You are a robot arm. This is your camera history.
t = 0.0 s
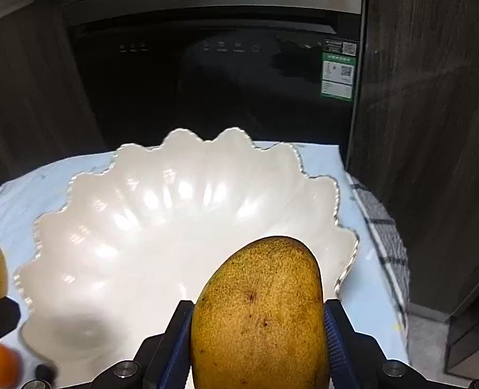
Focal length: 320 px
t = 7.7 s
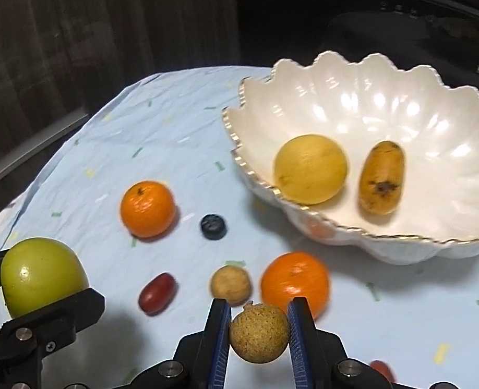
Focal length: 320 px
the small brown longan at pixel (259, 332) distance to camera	101 mm
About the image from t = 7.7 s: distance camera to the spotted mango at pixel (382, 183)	214 mm
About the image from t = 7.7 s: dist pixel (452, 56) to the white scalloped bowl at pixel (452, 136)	221 mm
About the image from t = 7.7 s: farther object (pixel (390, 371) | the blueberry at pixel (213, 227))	the blueberry at pixel (213, 227)
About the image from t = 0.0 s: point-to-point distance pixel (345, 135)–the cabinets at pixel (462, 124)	172 mm
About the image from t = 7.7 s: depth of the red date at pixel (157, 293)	205 mm
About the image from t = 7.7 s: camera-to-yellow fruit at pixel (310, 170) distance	225 mm
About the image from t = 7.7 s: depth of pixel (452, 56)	397 mm
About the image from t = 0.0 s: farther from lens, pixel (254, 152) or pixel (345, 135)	pixel (345, 135)
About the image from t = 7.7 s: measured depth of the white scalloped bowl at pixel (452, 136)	290 mm
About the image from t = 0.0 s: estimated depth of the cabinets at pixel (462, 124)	341 mm
